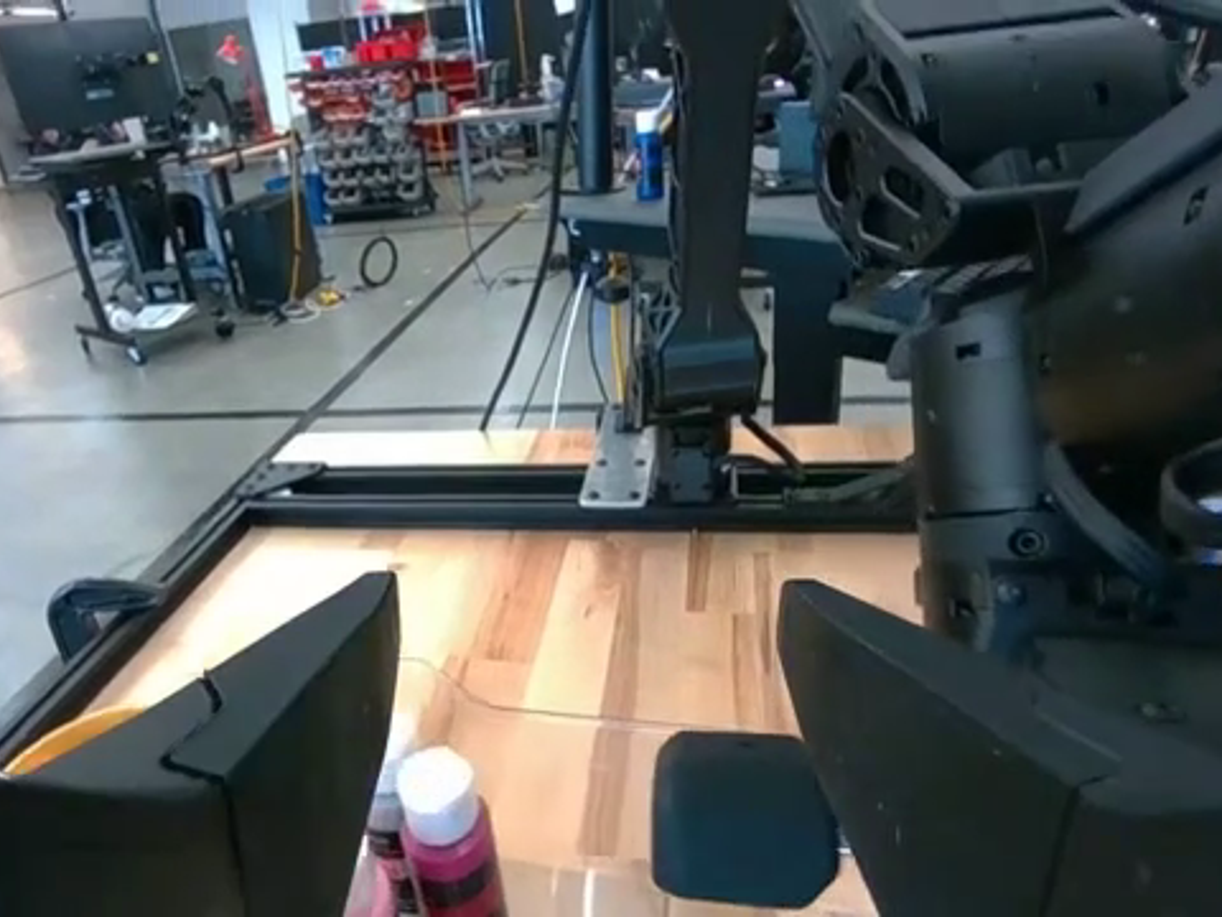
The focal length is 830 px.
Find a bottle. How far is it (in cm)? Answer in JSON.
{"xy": [449, 844], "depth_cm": 27.1}
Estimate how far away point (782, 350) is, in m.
0.899
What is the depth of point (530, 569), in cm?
59.0
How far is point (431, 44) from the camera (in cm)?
539.0
